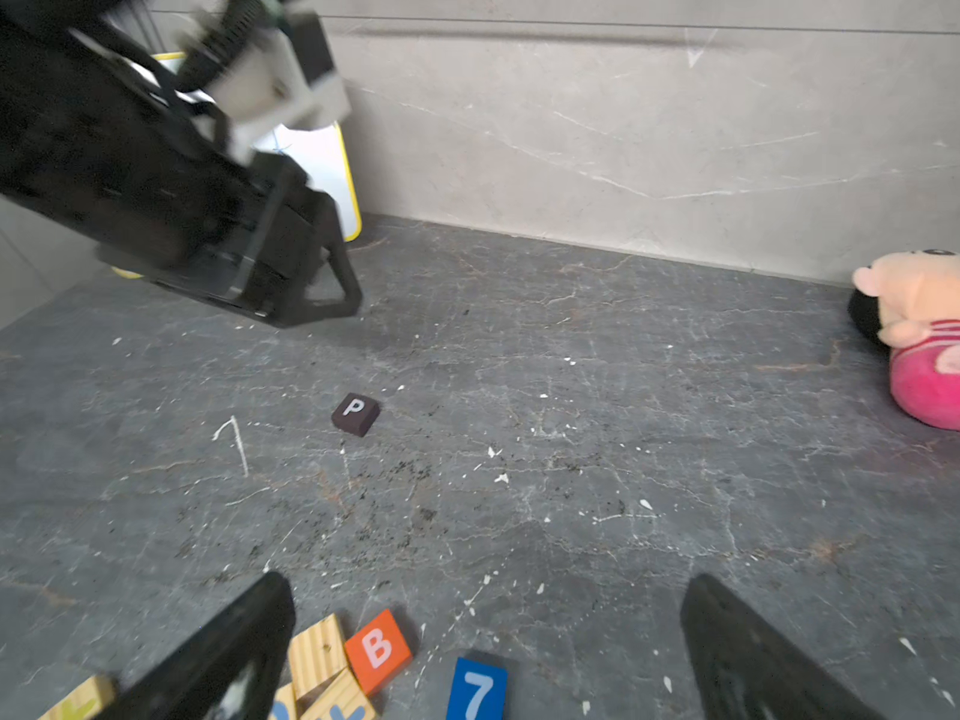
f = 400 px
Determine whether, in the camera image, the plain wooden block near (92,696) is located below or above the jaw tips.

Below.

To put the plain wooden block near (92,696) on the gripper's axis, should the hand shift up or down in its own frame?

Down.

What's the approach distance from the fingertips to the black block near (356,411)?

9.2 in.

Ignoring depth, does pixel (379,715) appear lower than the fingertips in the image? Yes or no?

Yes.

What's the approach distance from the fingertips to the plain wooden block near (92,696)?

2.3 in.

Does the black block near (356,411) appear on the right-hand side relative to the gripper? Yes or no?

No.

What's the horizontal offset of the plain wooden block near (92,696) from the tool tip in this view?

Left by 8.8 in.

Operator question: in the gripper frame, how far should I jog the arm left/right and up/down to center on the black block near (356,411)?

Left by 4.8 in / down by 4.2 in.

